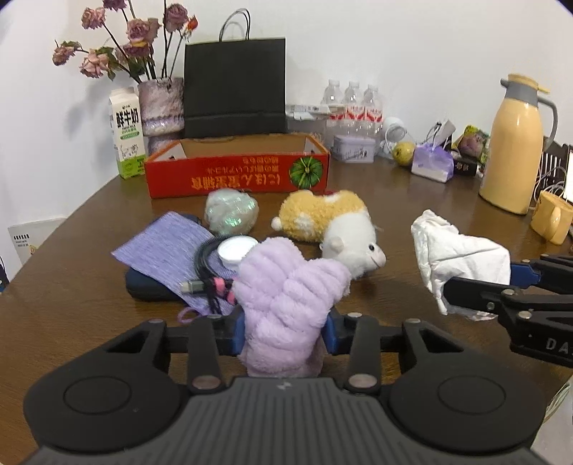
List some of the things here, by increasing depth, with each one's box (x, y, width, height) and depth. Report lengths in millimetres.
- blue cloth: [112, 212, 123, 103]; 242 mm
- plush toy: [271, 190, 115, 89]; 266 mm
- crumpled plastic bag: [204, 189, 55, 46]; 295 mm
- red cardboard box: [145, 134, 184, 64]; 439 mm
- milk carton: [110, 87, 36, 91]; 528 mm
- flower vase: [139, 78, 45, 77]; 545 mm
- black paper bag: [184, 38, 103, 100]; 572 mm
- plastic water bottle: [321, 79, 22, 70]; 692 mm
- plastic water bottle: [358, 84, 24, 56]; 716 mm
- plastic water bottle: [340, 81, 23, 55]; 717 mm

